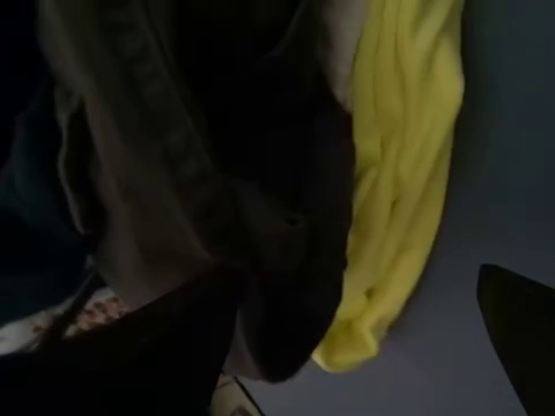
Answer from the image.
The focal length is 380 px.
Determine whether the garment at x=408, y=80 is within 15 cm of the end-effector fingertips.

Yep

